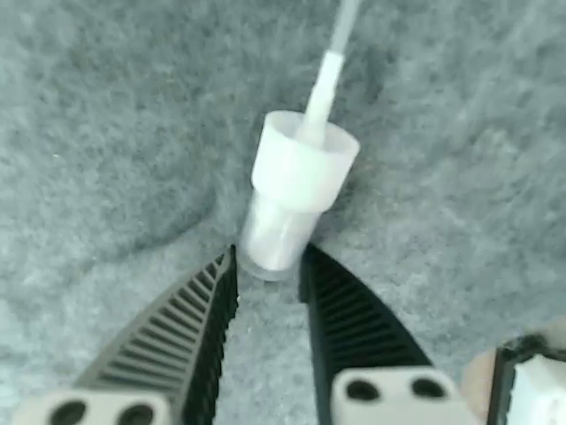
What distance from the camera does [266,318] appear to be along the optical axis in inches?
5.70

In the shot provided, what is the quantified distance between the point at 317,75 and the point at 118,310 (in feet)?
0.34

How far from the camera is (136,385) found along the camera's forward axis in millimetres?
80

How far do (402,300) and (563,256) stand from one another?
0.05 meters

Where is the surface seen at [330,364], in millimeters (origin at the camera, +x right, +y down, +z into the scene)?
(10, 32, 85)

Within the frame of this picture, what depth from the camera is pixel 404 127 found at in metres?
0.11

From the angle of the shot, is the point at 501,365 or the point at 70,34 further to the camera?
the point at 501,365

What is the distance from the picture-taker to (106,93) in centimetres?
10.3

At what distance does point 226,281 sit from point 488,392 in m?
0.13

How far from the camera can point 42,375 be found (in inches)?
6.39

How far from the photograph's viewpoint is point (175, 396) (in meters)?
0.08

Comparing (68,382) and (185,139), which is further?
(68,382)

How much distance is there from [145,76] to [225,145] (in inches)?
1.02

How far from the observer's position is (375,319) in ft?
0.32

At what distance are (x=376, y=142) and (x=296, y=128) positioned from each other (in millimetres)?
28

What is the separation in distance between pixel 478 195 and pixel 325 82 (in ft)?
0.20

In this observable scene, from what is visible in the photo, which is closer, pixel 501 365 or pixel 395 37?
pixel 395 37

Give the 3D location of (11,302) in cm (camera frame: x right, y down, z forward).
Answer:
(-9.6, 3.1, 14.2)

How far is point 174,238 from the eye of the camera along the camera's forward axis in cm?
12.5

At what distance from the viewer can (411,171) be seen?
0.12 meters

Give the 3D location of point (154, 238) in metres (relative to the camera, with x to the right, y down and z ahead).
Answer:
(-0.040, 0.007, 0.125)
